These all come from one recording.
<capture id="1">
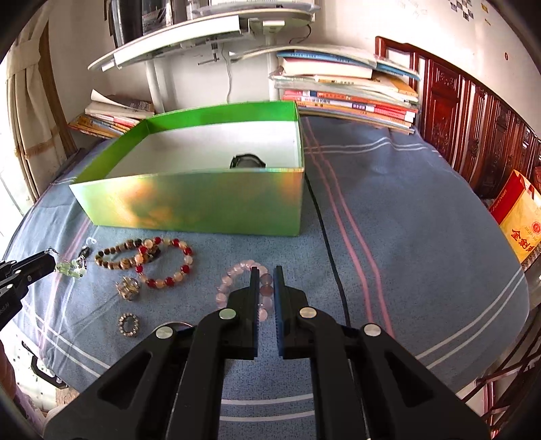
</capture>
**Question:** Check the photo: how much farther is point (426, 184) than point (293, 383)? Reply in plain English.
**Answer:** Estimated 135 millimetres.

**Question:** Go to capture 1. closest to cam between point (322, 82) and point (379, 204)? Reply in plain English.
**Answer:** Point (379, 204) is nearer the lens.

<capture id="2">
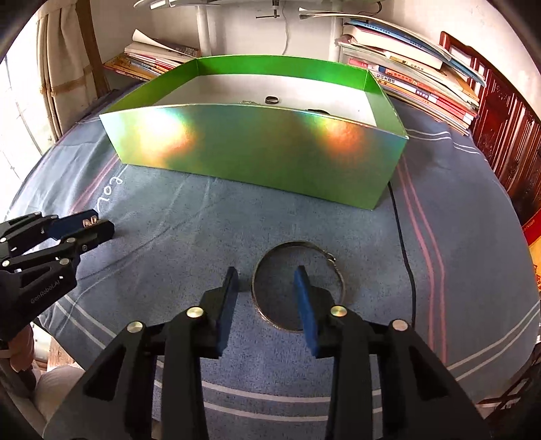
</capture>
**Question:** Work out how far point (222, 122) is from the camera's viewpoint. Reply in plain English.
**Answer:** 128 millimetres.

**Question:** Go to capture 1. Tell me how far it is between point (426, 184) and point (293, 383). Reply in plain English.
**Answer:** They're about 305 millimetres apart.

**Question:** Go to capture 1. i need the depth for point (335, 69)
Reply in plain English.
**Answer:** 292 millimetres.

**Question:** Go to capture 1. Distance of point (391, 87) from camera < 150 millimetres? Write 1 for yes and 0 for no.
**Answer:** 0

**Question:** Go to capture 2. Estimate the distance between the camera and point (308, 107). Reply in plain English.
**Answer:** The depth is 273 millimetres.

